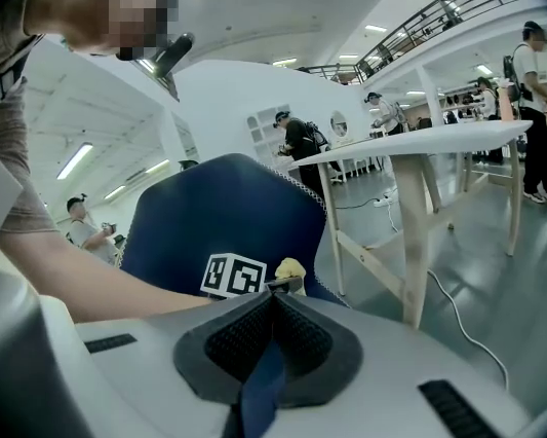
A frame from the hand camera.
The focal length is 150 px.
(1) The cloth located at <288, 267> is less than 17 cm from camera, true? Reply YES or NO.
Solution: NO
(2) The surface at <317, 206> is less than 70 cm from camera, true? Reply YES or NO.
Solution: YES
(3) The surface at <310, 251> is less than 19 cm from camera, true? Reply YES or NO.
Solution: NO
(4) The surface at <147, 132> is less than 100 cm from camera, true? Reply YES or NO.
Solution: NO
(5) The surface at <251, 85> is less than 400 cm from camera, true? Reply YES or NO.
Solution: YES
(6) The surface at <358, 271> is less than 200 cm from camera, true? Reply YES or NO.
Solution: YES
